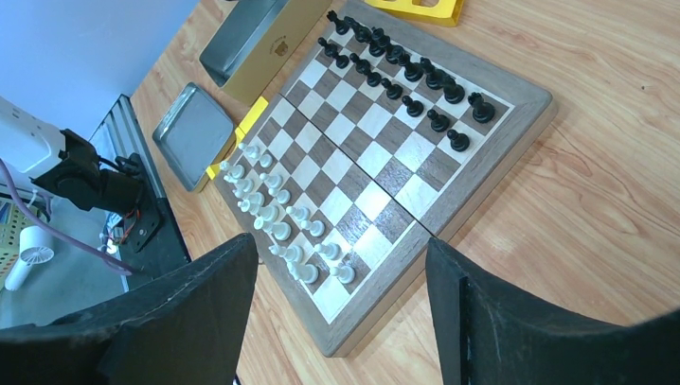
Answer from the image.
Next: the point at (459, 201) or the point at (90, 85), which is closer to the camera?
point at (459, 201)

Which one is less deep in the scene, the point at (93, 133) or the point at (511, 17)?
point at (511, 17)

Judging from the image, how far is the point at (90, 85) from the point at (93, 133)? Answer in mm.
112

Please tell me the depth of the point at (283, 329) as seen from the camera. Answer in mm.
420

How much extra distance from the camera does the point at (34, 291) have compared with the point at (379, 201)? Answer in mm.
439

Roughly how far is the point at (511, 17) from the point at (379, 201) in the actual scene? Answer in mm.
215

